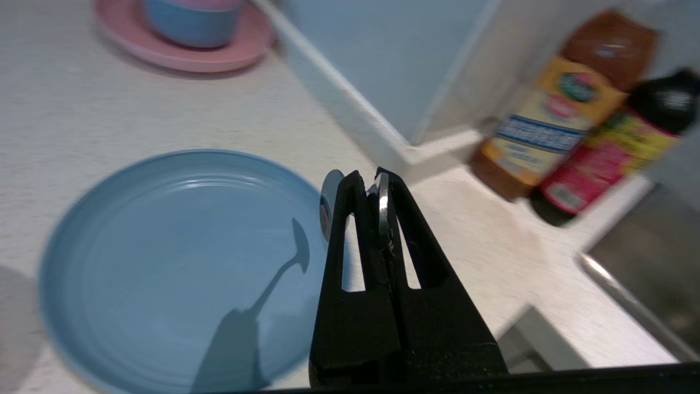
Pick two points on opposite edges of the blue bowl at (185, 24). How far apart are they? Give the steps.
Actual size ≈ 9.9 cm
Opposite edges: (150, 24), (237, 24)
Apparent size = 237 − 150 = 87 px
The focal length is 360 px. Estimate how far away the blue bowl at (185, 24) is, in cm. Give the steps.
Depth = focal length × actual size / apparent size = 360 × 9.9 / 87 = 41.0 cm
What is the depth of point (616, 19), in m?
0.315
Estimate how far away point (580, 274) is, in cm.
39.8
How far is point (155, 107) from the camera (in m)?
0.368
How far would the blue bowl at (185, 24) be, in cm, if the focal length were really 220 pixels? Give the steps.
Depth = focal length × actual size / apparent size = 220 × 9.9 / 87 = 25.0 cm
